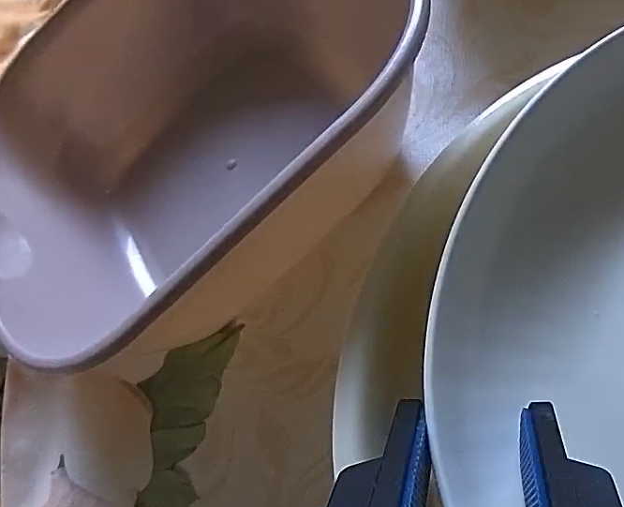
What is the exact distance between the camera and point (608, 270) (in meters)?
0.115

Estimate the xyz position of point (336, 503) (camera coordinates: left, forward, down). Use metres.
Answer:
(-0.002, 0.084, 0.039)

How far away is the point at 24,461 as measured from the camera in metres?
0.183

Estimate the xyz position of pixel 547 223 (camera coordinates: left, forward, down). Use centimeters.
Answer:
(-5.1, 11.7, -0.7)

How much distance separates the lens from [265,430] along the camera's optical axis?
0.153 meters

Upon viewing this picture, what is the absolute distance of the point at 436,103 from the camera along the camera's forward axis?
0.562 feet

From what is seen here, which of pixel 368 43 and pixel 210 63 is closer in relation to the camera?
pixel 368 43

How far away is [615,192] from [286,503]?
0.373 ft

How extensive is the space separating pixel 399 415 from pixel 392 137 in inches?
2.62

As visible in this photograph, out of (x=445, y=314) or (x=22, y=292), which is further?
(x=22, y=292)

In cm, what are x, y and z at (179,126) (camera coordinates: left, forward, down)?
(5.2, 21.2, -4.7)

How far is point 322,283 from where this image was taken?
0.163 m

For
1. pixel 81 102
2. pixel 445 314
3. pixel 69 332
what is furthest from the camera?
pixel 81 102

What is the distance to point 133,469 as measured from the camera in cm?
16.6

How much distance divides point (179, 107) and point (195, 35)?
28 millimetres

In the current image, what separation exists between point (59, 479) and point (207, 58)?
0.159 metres

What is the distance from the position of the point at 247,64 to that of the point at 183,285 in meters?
0.126

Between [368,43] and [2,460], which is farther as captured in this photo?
[2,460]

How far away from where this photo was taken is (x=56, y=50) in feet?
0.614

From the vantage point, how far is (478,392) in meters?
0.108

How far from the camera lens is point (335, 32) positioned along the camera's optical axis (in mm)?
176

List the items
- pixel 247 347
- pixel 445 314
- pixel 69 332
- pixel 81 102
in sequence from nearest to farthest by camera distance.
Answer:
pixel 445 314 → pixel 69 332 → pixel 247 347 → pixel 81 102

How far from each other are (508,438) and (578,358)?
0.024m
